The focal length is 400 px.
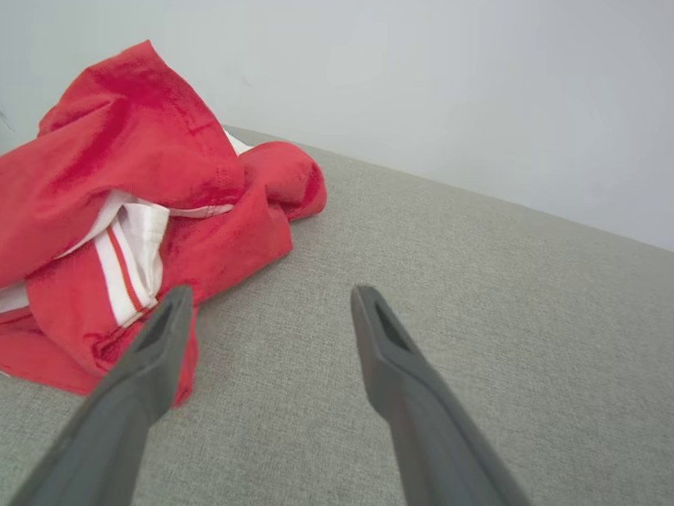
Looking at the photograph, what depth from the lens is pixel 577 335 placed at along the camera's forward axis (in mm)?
307

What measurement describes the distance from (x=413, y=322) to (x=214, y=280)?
0.133 metres

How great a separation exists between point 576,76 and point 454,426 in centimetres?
63.8

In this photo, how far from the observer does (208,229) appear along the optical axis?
225mm

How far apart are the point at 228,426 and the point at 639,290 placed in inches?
13.92

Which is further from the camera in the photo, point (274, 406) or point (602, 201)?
point (602, 201)

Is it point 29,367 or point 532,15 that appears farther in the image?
point 532,15

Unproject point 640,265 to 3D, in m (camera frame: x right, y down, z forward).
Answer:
(0.274, 0.011, 0.410)

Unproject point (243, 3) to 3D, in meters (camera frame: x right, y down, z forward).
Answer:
(-0.130, -0.351, 0.550)

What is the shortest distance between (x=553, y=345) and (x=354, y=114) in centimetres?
44.7

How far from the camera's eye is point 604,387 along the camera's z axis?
27.7 cm

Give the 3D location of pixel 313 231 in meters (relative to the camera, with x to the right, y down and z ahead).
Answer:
(-0.019, -0.017, 0.323)

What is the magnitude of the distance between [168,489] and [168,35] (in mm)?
628

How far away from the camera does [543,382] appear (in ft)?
0.872

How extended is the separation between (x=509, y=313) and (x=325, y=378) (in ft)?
0.488

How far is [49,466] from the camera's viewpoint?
0.051m

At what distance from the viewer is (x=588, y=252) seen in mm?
406

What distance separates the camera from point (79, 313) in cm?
17.7

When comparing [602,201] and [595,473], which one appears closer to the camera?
[595,473]

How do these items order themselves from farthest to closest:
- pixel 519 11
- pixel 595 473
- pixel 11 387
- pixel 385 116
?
1. pixel 385 116
2. pixel 519 11
3. pixel 595 473
4. pixel 11 387

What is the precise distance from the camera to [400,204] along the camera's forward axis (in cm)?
39.7

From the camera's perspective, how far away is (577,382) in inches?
10.79

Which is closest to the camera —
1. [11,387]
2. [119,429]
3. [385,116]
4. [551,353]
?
[119,429]
